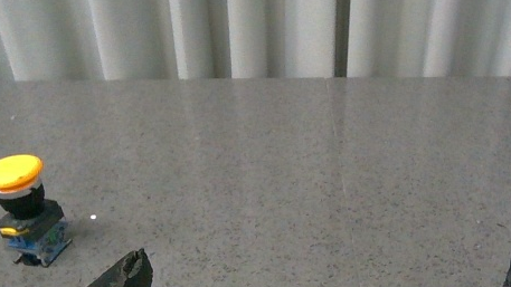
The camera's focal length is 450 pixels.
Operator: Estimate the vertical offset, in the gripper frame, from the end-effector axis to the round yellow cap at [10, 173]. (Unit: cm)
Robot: Go 9.1 cm down.
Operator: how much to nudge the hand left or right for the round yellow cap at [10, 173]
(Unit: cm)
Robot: 19.6 cm left.
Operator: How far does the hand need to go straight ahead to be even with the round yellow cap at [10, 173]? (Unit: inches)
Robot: Something like 7.3 in.
